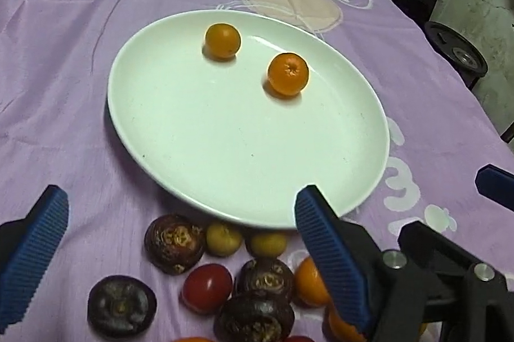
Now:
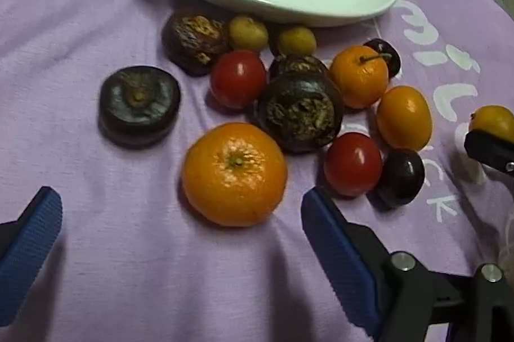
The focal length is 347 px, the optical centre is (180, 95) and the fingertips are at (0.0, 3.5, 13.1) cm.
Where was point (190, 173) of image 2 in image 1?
out of view
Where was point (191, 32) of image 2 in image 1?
[169, 245]
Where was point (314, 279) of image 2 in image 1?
out of view
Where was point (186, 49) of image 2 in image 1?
[165, 260]
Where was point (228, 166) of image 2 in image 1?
out of view
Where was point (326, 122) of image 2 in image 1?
[273, 338]
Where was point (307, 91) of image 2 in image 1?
[259, 315]
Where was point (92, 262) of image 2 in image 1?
out of view
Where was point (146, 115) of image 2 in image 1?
[126, 324]
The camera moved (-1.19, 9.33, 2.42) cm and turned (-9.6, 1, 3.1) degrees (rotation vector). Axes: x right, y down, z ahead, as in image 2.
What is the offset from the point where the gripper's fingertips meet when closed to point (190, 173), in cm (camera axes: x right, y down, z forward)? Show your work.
Same point in image 1: out of view, so can't triangulate
Depth by eye ≈ 13.6 cm
Right of the camera = (x - centre x) * depth / focal length = (190 - 180) * 13.6 / 347 = 0.4 cm
Down from the camera = (y - centre y) * depth / focal length = (173 - 95) * 13.6 / 347 = 3.1 cm
From the fingertips = (right, down, depth) - fingertips = (0.4, 3.1, 13.6) - (0.0, 3.5, 13.1) = (0.4, -0.4, 0.5) cm
Would closing now pinch that exact spot? maybe
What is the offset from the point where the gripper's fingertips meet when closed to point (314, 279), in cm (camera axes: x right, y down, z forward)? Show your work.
Same point in image 1: out of view, so can't triangulate
Depth by eye ≈ 13.0 cm
Right of the camera ≈ 6.0 cm
Down from the camera ≈ 8.2 cm
From the fingertips = (right, down, depth) - fingertips = (6.0, 8.2, 13.0) - (0.0, 3.5, 13.1) = (6.0, 4.7, -0.1) cm
Would closing now pinch that exact spot? no
